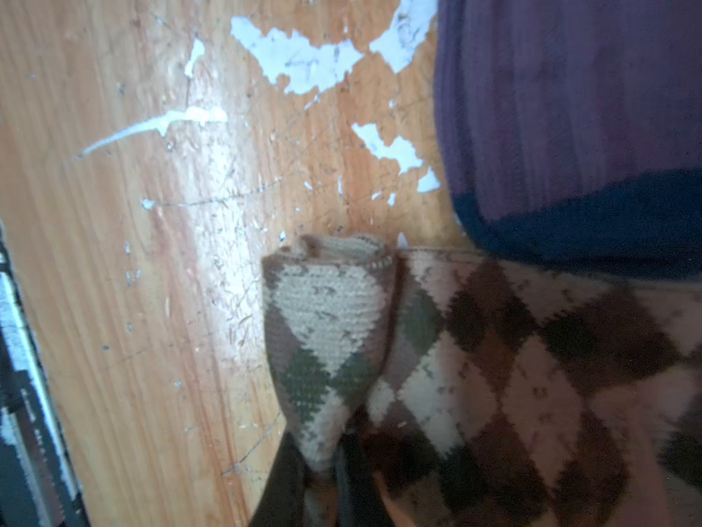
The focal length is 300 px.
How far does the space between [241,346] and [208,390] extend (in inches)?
0.82

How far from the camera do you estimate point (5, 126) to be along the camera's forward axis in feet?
0.28

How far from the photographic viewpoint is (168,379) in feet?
0.34

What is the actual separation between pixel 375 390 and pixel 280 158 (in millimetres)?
72

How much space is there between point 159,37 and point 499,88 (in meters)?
0.10

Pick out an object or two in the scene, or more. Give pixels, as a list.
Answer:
- argyle sock [501,365]

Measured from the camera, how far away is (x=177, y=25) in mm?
82

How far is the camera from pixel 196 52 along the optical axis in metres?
0.08

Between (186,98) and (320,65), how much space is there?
0.04 m

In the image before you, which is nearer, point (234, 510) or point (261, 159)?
point (261, 159)

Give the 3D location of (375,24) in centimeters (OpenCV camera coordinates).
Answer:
(0.7, -6.4, 8.3)

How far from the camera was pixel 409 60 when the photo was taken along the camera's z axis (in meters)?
0.09

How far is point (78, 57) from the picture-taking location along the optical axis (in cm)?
8.2

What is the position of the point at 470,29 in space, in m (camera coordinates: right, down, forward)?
(0.029, -0.054, 0.075)

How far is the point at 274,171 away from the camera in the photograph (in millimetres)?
90

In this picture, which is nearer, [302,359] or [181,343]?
[302,359]

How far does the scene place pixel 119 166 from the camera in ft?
0.29
